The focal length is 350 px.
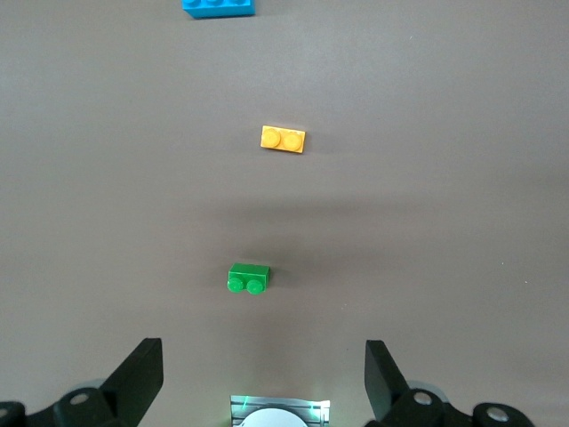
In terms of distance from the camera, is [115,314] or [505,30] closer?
[505,30]

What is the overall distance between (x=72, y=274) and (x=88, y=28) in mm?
417

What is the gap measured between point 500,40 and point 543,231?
299 millimetres

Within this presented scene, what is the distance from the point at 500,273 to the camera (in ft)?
1.858

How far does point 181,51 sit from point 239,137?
0.153 meters

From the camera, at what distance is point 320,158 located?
541 mm

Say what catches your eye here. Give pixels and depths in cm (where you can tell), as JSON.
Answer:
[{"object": "blue three-stud brick", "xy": [219, 8]}, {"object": "green two-stud brick", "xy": [248, 277], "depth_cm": 56.3}, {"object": "yellow block", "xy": [283, 139], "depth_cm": 49.7}]

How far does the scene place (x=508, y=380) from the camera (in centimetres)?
61.6

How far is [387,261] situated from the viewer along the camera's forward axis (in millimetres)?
576

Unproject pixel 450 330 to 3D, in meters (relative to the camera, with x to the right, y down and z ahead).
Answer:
(0.286, 0.198, 0.600)

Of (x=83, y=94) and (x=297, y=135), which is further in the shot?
(x=83, y=94)

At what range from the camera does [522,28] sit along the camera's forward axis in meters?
0.475

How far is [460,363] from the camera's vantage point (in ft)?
2.017

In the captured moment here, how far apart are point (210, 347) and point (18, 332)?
38.4 centimetres

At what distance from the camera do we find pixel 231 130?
0.540 m

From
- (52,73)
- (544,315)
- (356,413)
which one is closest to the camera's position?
(52,73)

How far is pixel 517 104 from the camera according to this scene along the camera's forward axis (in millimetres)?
499

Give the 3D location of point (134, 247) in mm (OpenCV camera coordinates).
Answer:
(-269, 53, 605)
